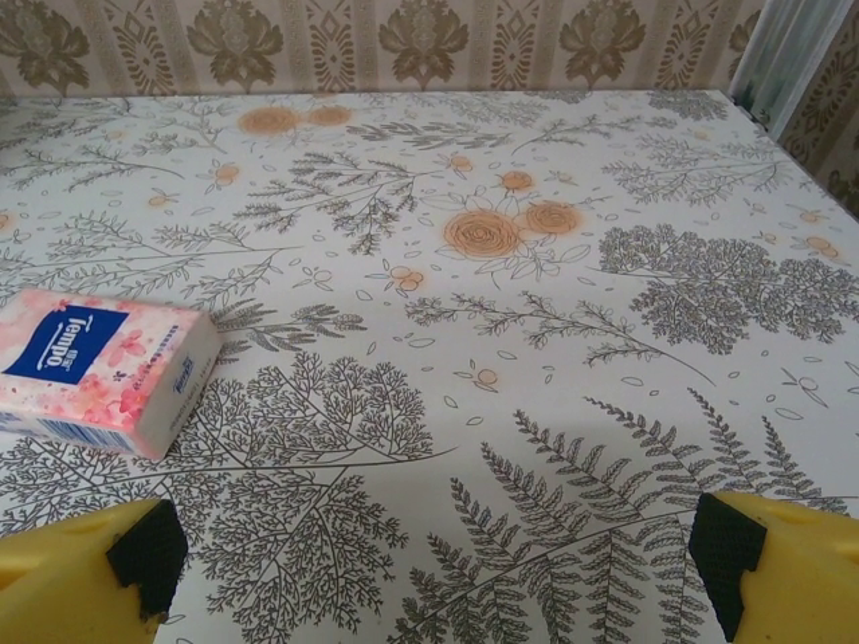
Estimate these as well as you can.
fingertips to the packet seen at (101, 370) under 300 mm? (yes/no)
yes

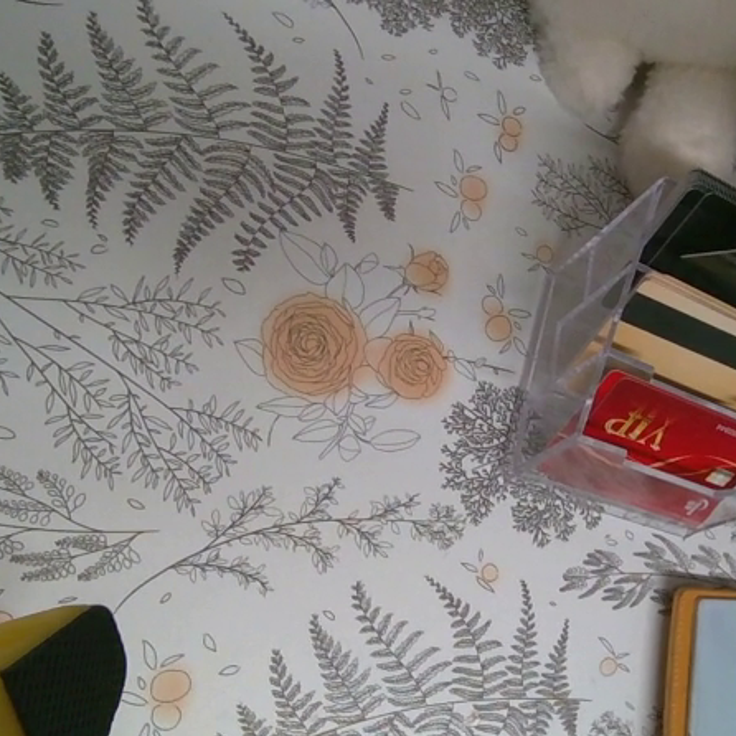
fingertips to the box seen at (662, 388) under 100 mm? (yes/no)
no

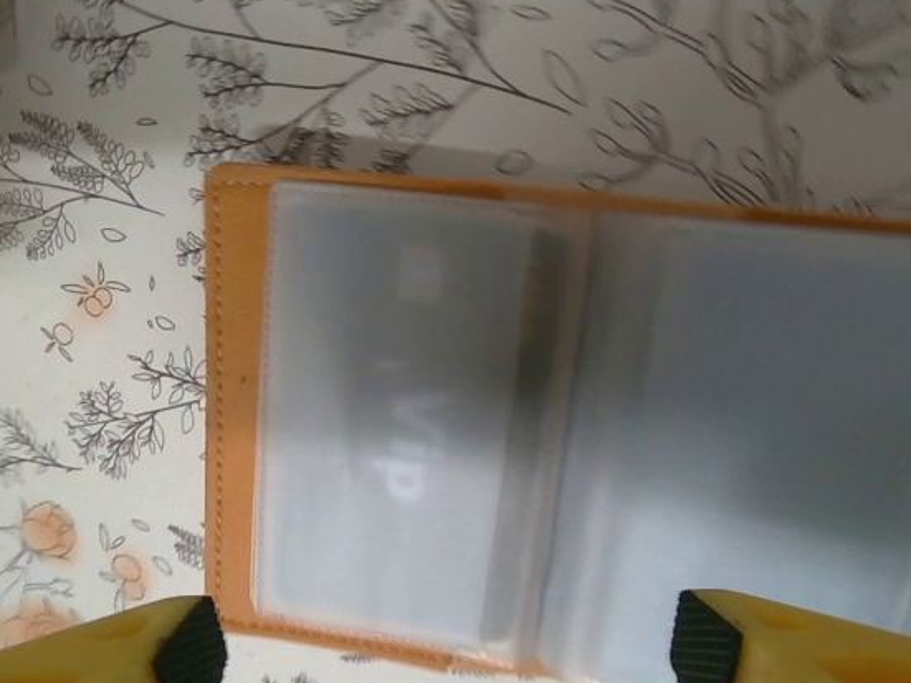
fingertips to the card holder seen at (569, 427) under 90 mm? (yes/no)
yes

